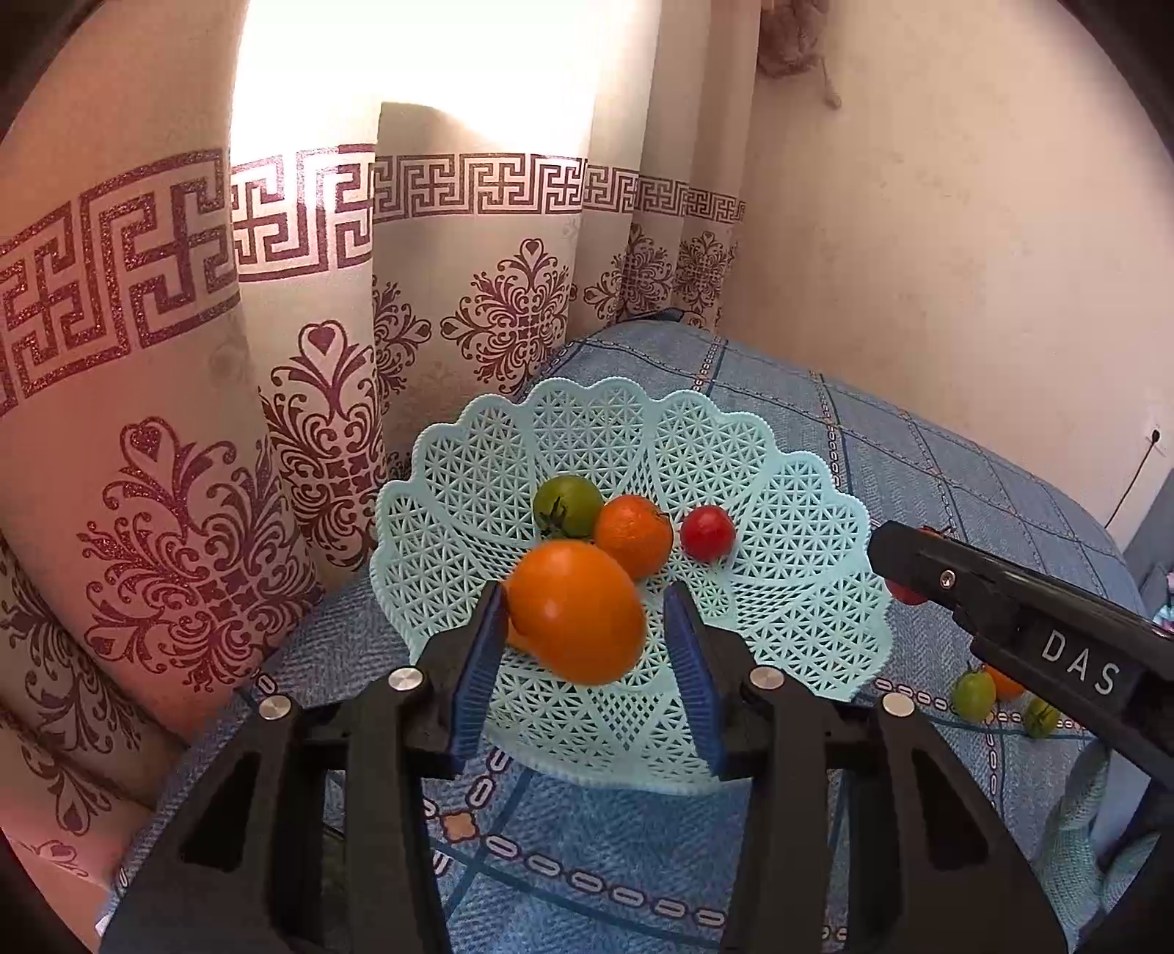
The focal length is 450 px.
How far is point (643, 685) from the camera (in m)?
0.174
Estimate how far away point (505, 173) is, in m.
0.274
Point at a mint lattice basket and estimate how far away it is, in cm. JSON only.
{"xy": [808, 588], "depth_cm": 19.5}
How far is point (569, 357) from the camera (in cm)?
40.1
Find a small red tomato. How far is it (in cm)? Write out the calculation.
Location: (706, 533)
Opposite edges: (698, 561), (717, 505)
Apparent span = √((717 − 698)² + (561 − 505)²) = 59 px
Real span ≈ 3.0 cm
Depth = focal length × real span / apparent span = 450 × 3.0 / 59 = 22.9 cm
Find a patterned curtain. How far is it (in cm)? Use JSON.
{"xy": [221, 441], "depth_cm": 10.7}
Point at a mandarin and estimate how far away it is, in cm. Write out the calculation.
Location: (633, 534)
Opposite edges: (604, 504), (665, 563)
Apparent span = √((665 − 604)² + (563 − 504)²) = 85 px
Real span ≈ 3.8 cm
Depth = focal length × real span / apparent span = 450 × 3.8 / 85 = 20.1 cm
